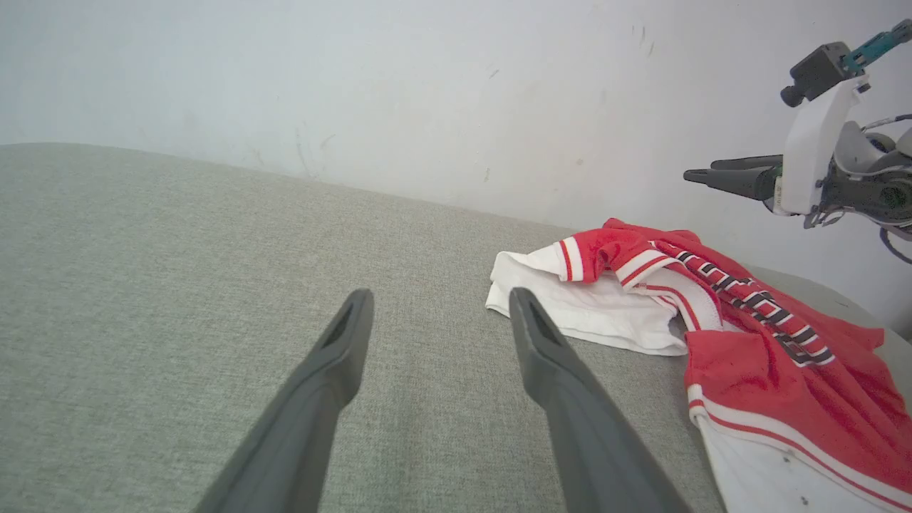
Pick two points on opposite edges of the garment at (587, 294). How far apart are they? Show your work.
Physical size ≈ 13.7 cm
Opposite edges: (494, 265), (669, 321)
Size in the image = sqrt((669 - 494)^2 + (321 - 265)^2) = 184 px
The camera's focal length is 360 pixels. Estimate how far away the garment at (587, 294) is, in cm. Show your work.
Depth = focal length * physical size / size in the image = 360 * 13.7 / 184 = 26.8 cm
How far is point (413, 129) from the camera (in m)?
0.478
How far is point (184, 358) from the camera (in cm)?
16.1
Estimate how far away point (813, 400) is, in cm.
20.3
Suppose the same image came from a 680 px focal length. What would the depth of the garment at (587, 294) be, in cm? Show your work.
Depth = focal length * physical size / size in the image = 680 * 13.7 / 184 = 50.6 cm
